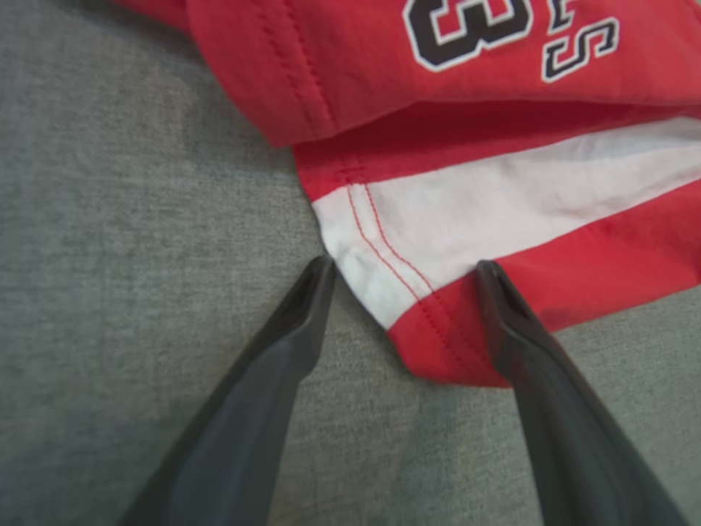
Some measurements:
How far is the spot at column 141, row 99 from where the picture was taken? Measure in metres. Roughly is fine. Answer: 0.09 metres.
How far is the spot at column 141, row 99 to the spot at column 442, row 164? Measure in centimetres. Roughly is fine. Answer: 9 centimetres.
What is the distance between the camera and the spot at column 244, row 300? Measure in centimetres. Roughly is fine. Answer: 9 centimetres.
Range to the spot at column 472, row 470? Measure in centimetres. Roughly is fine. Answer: 10 centimetres.
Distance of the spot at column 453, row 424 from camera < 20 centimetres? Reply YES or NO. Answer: YES.
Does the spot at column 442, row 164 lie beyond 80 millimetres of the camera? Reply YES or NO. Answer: YES.
